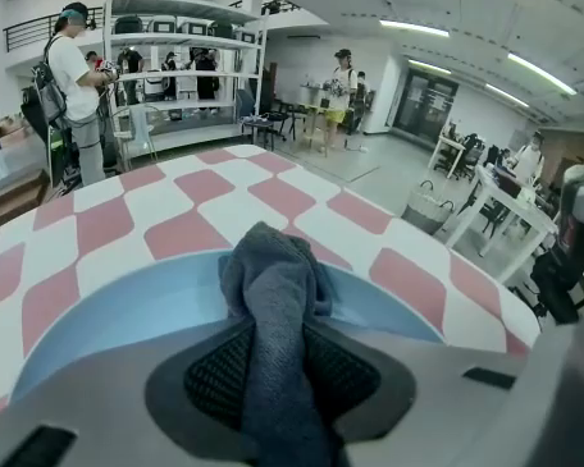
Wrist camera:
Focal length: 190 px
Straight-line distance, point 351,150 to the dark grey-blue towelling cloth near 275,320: 3.89 m.
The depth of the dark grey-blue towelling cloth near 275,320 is 0.09 m.
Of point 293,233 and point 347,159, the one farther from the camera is point 347,159.
